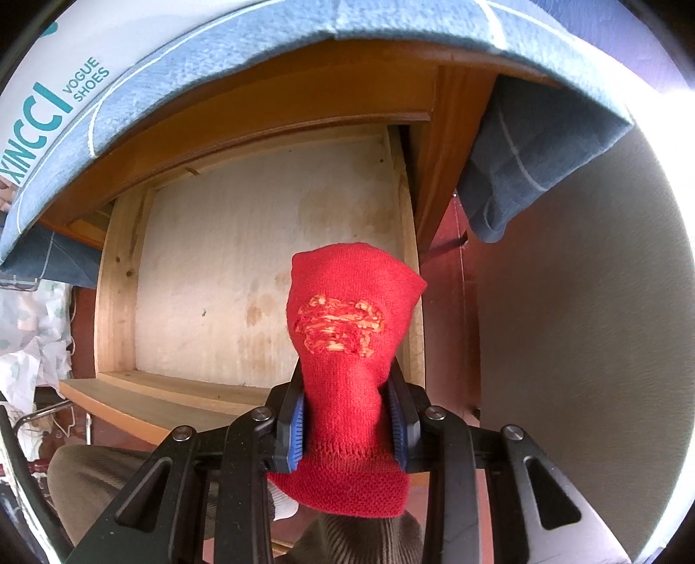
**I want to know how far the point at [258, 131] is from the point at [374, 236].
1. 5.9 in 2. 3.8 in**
1.

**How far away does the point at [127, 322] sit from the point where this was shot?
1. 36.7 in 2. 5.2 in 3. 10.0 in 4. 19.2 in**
3.

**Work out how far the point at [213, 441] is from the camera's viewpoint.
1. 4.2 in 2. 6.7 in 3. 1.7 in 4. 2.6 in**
4.

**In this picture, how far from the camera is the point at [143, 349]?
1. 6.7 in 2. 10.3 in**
2.

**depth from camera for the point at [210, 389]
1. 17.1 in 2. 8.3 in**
2.

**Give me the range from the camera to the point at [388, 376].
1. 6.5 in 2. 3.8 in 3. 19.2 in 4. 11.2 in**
2.

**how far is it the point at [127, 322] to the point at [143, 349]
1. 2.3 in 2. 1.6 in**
2.

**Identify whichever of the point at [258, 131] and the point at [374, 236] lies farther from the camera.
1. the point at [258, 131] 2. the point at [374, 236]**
2.

